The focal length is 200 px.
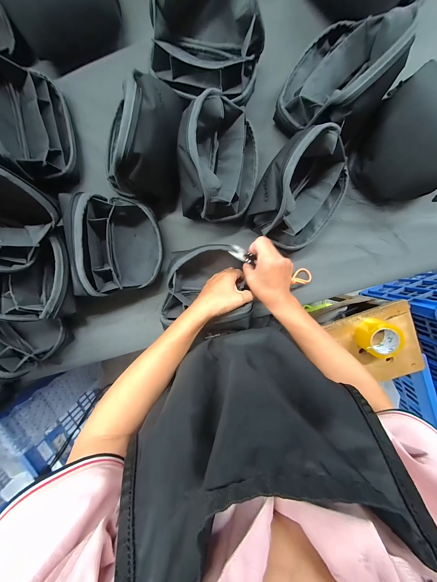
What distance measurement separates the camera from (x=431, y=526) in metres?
0.119

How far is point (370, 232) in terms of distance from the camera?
0.398m

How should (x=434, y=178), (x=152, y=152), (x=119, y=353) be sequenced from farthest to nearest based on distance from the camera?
(x=119, y=353) → (x=434, y=178) → (x=152, y=152)

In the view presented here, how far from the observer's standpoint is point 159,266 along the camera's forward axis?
381 mm

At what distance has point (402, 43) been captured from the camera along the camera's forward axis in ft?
0.783

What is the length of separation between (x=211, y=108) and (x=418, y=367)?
94.3 centimetres

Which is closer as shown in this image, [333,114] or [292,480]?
[292,480]

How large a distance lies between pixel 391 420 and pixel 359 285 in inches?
9.87

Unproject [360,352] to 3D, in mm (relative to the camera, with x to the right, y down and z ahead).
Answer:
(476, 207, 674)

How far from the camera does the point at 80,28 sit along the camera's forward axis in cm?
33.7

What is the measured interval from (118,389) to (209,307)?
158mm

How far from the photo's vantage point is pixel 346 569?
104 millimetres

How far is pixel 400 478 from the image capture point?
137 millimetres

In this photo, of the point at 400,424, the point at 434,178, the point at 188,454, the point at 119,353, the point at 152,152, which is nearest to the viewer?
the point at 188,454

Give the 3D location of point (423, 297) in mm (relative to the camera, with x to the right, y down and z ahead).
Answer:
(918, 28, 900)

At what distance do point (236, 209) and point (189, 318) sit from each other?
8.44 inches

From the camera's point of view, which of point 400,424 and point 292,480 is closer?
point 292,480

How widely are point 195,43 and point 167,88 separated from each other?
109mm

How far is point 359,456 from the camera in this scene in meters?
0.151

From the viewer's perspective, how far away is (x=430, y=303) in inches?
32.33

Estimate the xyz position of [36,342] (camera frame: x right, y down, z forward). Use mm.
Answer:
(-396, 112, 438)

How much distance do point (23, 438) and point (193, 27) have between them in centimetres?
160.0

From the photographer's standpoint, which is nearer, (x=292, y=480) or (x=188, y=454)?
(x=292, y=480)
